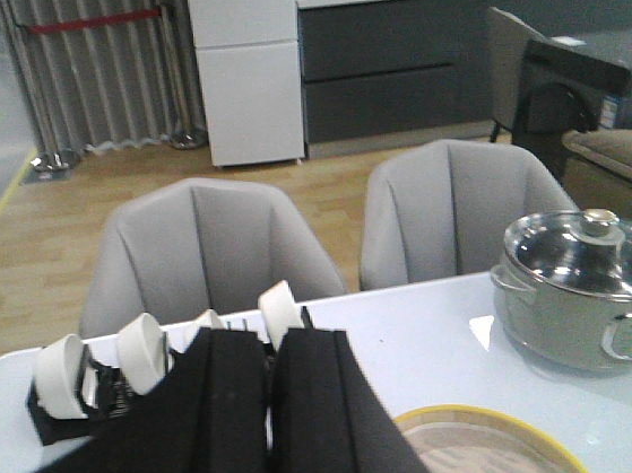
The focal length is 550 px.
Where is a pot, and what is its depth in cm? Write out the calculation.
Pixel: (562, 273)
Opposite edges: (561, 212), (561, 362)
Size in the image = 362 - 212 = 150 px
Actual size: about 22.7 cm
Distance from the camera = focal length * actual size / size in the image = 550 * 22.7 / 150 = 83.2 cm
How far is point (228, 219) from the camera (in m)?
1.079
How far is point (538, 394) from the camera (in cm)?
75.9
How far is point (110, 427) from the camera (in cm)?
7.8
